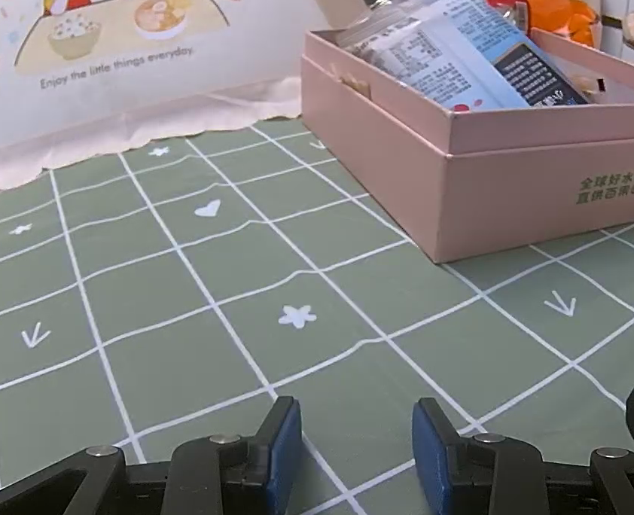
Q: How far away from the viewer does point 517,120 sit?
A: Depth: 0.219 m.
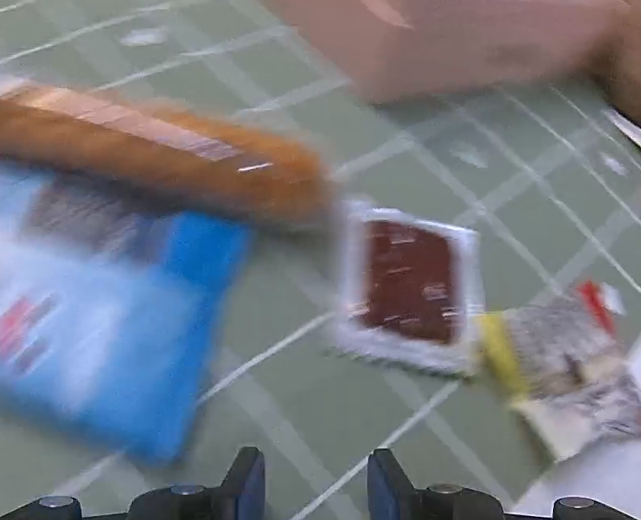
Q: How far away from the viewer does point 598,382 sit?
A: Depth: 0.222 m.
